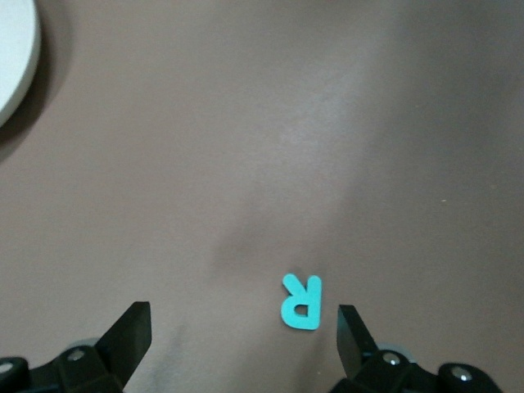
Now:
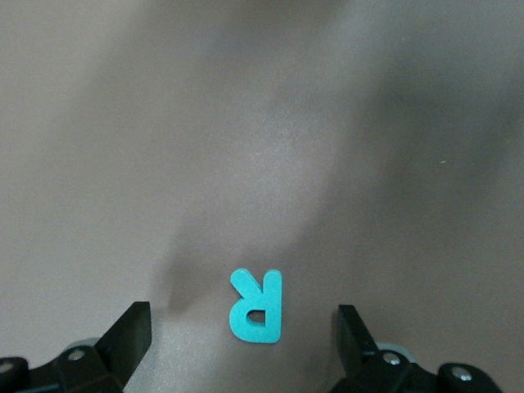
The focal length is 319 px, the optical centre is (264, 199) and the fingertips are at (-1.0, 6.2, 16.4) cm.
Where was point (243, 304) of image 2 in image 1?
[292, 299]
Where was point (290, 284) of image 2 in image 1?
[326, 287]
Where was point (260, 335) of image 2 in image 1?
[304, 323]
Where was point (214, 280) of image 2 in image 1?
[269, 281]
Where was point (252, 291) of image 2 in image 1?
[299, 291]
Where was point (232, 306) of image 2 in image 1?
[283, 301]
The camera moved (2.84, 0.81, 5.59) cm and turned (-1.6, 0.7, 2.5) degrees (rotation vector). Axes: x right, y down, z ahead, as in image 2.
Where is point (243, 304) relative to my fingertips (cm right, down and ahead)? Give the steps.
Same point in image 1: (292, 299)
Lens distortion: small
With the camera's turn undone = (292, 299) rotated by (1.6, -0.7, -2.5) degrees = (292, 288)
Disparity in x = 292 - 243 = 49 px
Pixels from centre = 292 - 264 = 28 px
Depth = (focal length * move right - pixels from centre * move ahead) / disparity = (319 * 2.84 - 28 * 5.59) / 49 = (905.96 - 156.52) / 49 = 749.44 / 49 = 15.3 cm
Right of the camera = (x - centre x) * depth / focal length = (243 - 264) * 15.3 / 319 = -1.0 cm
Down from the camera = (y - centre y) * depth / focal length = (304 - 199) * 15.3 / 319 = 5.0 cm
From the fingertips = (right, down, depth) - fingertips = (-1.0, 5.0, 15.3) - (-1.0, 6.2, 16.4) = (0.0, -1.2, -1.1) cm
Between the fingers? maybe
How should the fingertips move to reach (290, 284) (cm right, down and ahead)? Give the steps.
Same point in image 1: (326, 287)
Lens distortion: small
With the camera's turn undone = (326, 287) rotated by (1.6, -0.7, -2.5) degrees = (325, 275)
Disparity in x = 325 - 290 = 35 px
Pixels from centre = 325 - 264 = 61 px
Depth = (focal length * move right - pixels from centre * move ahead) / disparity = (319 * 2.84 - 61 * 5.59) / 35 = (905.96 - 340.99) / 35 = 564.97 / 35 = 16.1 cm
Right of the camera = (x - centre x) * depth / focal length = (290 - 264) * 16.1 / 319 = 1.3 cm
Down from the camera = (y - centre y) * depth / focal length = (284 - 199) * 16.1 / 319 = 4.3 cm
From the fingertips = (right, down, depth) - fingertips = (1.3, 4.3, 16.1) - (-1.0, 6.2, 16.4) = (2.3, -1.9, -0.3) cm
Between the fingers? no
